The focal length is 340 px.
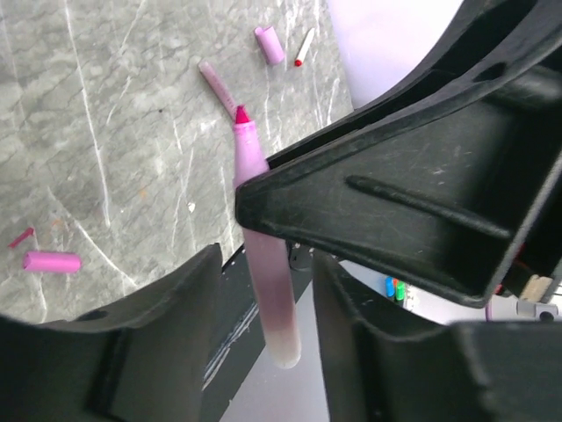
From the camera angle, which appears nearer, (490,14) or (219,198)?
(490,14)

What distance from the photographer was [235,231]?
0.372 m

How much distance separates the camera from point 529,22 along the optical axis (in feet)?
0.298

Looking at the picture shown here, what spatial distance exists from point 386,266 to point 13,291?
22.5cm

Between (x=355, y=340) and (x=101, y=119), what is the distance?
258mm

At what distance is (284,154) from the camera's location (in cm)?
12.5

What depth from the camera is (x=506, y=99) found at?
0.088 m

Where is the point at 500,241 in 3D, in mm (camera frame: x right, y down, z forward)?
(62, 8, 95)

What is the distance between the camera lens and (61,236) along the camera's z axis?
23.2 centimetres

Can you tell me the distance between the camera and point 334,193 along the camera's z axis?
0.102 meters

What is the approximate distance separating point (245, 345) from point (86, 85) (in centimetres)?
28.9

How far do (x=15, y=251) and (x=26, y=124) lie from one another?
0.264 feet

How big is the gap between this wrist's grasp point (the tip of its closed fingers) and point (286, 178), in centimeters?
5.7

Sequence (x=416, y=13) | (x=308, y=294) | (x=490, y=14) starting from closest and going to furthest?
(x=490, y=14) < (x=308, y=294) < (x=416, y=13)

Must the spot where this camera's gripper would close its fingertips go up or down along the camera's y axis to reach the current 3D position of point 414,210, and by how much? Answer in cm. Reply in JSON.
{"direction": "up", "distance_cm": 1.8}

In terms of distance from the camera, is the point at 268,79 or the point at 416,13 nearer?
the point at 268,79

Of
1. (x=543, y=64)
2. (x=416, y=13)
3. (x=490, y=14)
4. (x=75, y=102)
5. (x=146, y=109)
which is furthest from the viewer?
(x=416, y=13)

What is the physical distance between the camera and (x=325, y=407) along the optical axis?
52.0 cm

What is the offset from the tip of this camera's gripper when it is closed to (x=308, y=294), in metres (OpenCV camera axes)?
(0.047, 0.098, 0.338)

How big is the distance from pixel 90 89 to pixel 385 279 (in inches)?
26.36

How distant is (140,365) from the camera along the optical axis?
66 mm

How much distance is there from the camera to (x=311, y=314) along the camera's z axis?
1.604ft

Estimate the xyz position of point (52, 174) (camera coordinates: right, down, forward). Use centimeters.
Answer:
(-15.2, -2.6, 22.7)

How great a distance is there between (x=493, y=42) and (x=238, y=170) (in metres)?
0.098

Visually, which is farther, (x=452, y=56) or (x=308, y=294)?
(x=308, y=294)

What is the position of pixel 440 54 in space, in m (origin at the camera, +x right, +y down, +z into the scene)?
(0.057, -0.056, 0.121)

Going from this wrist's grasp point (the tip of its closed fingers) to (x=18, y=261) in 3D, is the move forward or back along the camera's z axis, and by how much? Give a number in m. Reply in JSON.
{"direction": "forward", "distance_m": 0.062}
